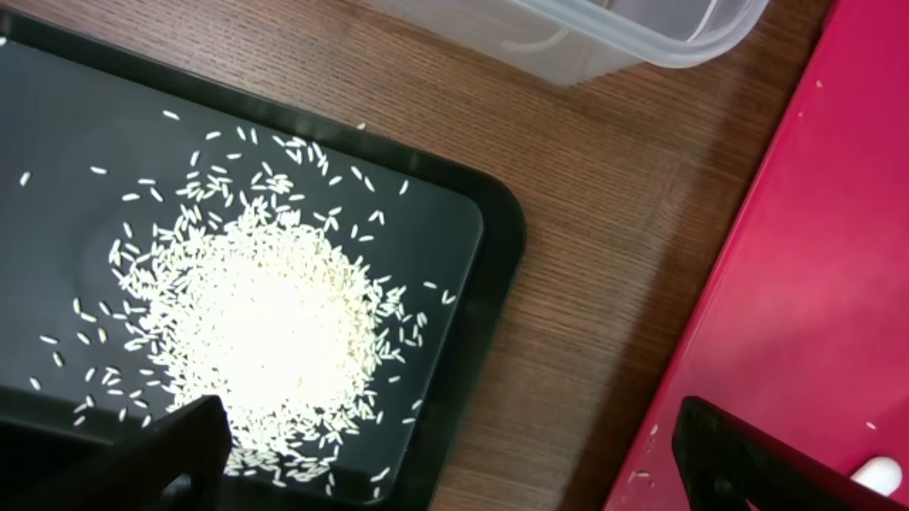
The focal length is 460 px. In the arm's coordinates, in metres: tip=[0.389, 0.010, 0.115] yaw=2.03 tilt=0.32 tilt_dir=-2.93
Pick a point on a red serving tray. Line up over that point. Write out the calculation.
Red serving tray: pixel (793, 349)
Spot straight below the gripper: (431, 290)
Error right in the image ≈ 0.192 m
Error up in the image ≈ -0.035 m
Image right, in the arm's axes = (cos(yaw), sin(yaw)) = (cos(2.03), sin(2.03)) = (-0.443, 0.896)
Image up, in the arm's axes = (-sin(yaw), cos(yaw)) = (-0.896, -0.443)
Move = error right * image right + error up * image up = 0.192 * (-0.443, 0.896) + (-0.035) * (-0.896, -0.443) = (-0.054, 0.188) m
Goal = tip + move = (0.389, 0.010) + (-0.054, 0.188) = (0.335, 0.198) m
Distance to move = sqrt((-0.054)^2 + 0.188^2) = 0.196 m
Lined up before the move (within 0.02 m)? 0.196 >= 0.02, so no
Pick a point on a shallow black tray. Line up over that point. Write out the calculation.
Shallow black tray: pixel (490, 239)
Spot straight below the gripper: (431, 290)
Error right in the image ≈ 0.028 m
Error up in the image ≈ 0.024 m
Image right, in the arm's axes = (cos(yaw), sin(yaw)) = (cos(2.03), sin(2.03)) = (-0.443, 0.896)
Image up, in the arm's axes = (-sin(yaw), cos(yaw)) = (-0.896, -0.443)
Move = error right * image right + error up * image up = 0.028 * (-0.443, 0.896) + 0.024 * (-0.896, -0.443) = (-0.034, 0.014) m
Goal = tip + move = (0.389, 0.010) + (-0.034, 0.014) = (0.355, 0.024) m
Distance to move = sqrt((-0.034)^2 + 0.014^2) = 0.037 m
Lined up before the move (within 0.02 m)? 0.037 >= 0.02, so no
